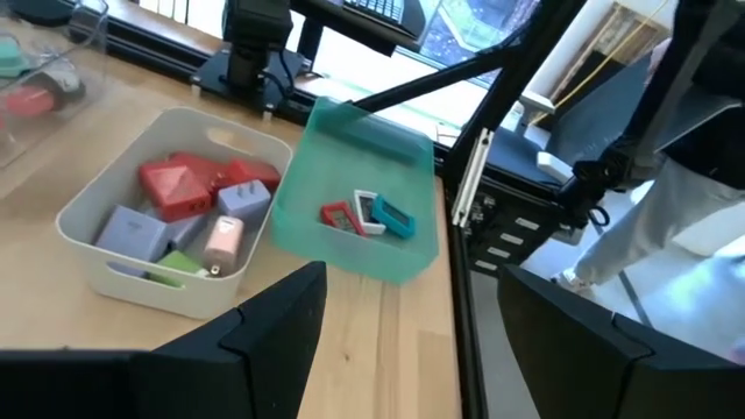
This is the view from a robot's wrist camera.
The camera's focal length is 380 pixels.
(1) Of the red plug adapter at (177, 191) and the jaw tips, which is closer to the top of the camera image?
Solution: The red plug adapter at (177, 191) is closer to the top edge than the jaw tips.
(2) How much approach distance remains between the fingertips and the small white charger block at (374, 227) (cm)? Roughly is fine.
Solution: Along the tool axis, the small white charger block at (374, 227) sits beyond the tool tip by 35 cm.
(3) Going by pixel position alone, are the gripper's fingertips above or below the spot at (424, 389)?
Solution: In the picture, the gripper's fingertips are above the spot at (424, 389).
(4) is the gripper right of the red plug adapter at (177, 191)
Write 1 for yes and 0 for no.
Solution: 1
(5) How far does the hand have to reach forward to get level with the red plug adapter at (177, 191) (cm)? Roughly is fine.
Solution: Only counting the approach direction, the red plug adapter at (177, 191) is forward of the fingertip plane by 24 cm.
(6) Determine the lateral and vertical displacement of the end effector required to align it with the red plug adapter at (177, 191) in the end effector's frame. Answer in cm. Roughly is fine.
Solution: Aligning the claw with the red plug adapter at (177, 191) in gripper coordinates takes 20 cm left and 5 cm down.
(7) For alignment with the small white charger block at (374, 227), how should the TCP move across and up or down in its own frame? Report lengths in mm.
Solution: To center the small white charger block at (374, 227) on the tool axis, the gripper moves 14 mm left and 127 mm down.
